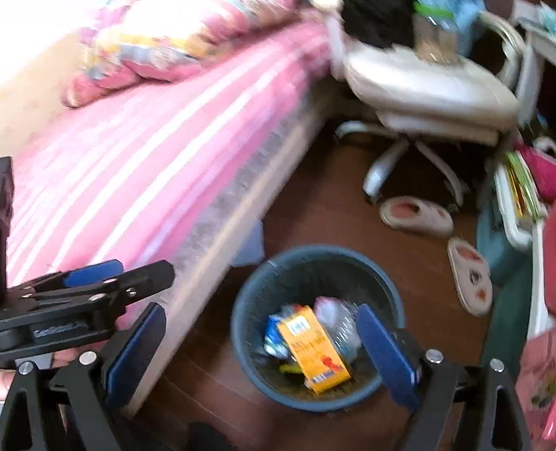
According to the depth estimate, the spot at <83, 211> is 33.3 centimetres from the camera.
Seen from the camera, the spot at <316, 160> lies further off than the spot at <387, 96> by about 54.9 centimetres.
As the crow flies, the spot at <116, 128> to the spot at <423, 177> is 102.9 centimetres.
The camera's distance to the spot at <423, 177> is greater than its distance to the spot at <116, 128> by 38.0 centimetres.
